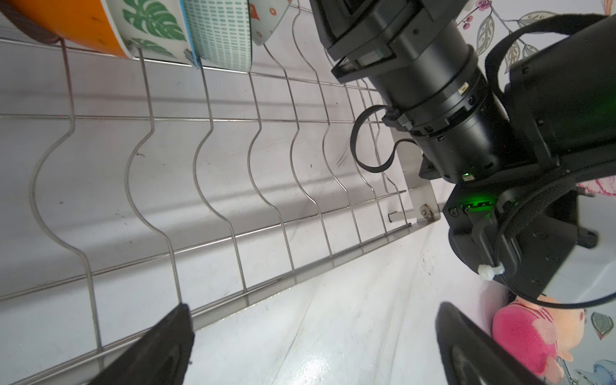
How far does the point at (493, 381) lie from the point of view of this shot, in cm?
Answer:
About 6.7 cm.
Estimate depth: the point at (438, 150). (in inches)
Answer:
About 6.7 in.
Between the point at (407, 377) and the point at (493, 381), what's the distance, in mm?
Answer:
About 278 mm.
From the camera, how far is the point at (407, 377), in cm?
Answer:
About 29.3 cm.
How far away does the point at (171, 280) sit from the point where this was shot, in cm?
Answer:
About 18.8 cm.
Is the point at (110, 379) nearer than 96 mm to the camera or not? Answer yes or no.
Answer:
Yes.
